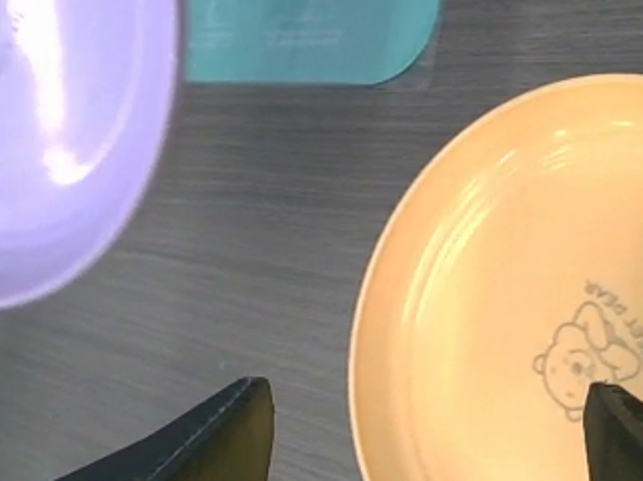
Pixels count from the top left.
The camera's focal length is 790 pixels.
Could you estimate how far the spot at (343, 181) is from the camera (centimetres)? 40.6
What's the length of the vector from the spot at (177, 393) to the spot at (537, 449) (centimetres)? 24.7
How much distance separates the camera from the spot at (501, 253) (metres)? 0.310
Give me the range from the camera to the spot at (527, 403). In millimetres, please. 293
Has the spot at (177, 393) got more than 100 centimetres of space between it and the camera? nope
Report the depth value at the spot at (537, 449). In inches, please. 11.3
